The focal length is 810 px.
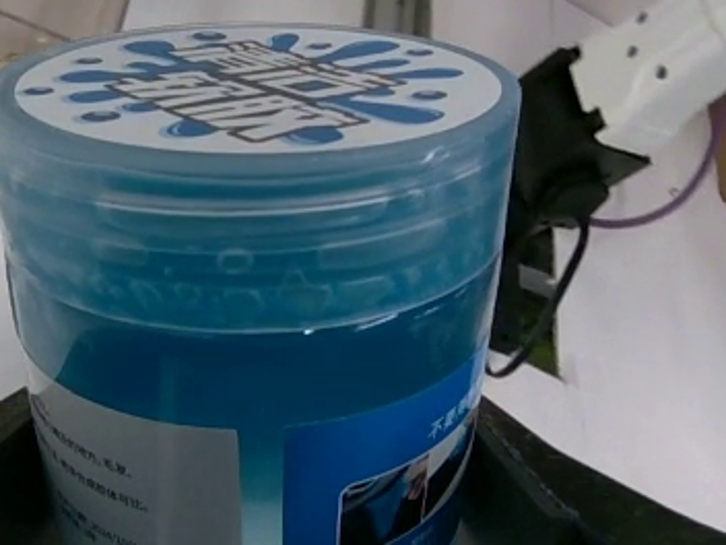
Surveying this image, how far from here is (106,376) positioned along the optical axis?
85 millimetres

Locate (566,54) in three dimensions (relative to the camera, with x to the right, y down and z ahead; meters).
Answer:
(0.118, -0.127, 0.492)

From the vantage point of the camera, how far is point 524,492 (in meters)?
0.09

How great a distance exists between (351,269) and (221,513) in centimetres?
3.4

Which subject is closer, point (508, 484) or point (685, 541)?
point (685, 541)

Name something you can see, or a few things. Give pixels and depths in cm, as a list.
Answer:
- round blue tub [254,323]: 8.0 cm

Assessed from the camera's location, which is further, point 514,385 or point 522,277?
point 522,277

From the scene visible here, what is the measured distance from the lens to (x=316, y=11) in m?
0.63

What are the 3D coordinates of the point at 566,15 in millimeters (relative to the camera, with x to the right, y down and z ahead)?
(190, -241, 790)

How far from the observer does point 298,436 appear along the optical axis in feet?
0.29

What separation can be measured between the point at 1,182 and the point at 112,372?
2.4 centimetres

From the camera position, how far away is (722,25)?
41.7 centimetres

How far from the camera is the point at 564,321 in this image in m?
0.62

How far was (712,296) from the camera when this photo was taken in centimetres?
73.5

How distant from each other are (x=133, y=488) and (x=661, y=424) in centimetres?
60.1

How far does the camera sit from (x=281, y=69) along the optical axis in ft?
0.34

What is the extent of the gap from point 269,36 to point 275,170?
51mm

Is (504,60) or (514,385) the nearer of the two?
(514,385)
